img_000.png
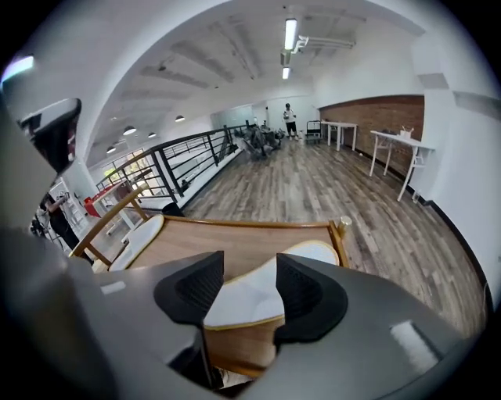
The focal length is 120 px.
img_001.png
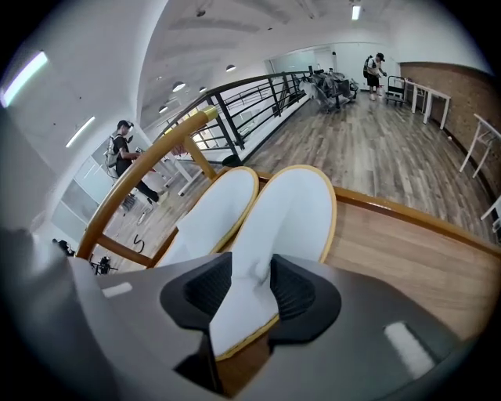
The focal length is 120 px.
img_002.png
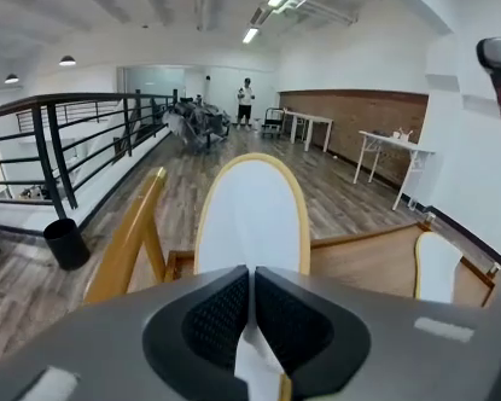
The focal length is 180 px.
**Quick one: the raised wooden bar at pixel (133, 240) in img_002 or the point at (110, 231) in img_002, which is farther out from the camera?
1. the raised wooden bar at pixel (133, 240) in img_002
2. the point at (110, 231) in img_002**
2

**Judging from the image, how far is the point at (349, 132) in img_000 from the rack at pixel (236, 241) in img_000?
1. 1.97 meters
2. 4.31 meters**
2

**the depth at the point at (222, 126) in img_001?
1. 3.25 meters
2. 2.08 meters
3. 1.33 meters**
3

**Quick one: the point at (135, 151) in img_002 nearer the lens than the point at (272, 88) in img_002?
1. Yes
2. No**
1

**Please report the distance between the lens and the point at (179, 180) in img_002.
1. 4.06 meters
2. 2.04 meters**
2

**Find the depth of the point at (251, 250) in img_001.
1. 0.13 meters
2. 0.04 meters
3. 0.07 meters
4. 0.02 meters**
1

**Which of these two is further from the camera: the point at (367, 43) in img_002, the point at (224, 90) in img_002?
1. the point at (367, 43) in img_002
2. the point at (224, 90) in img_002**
2

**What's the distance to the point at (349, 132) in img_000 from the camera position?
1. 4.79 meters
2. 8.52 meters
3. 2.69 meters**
3

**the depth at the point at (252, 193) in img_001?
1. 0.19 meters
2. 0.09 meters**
1

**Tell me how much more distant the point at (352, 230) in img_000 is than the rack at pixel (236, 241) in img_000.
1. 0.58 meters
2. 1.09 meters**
1

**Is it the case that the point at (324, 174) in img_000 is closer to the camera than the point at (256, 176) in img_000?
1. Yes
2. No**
1

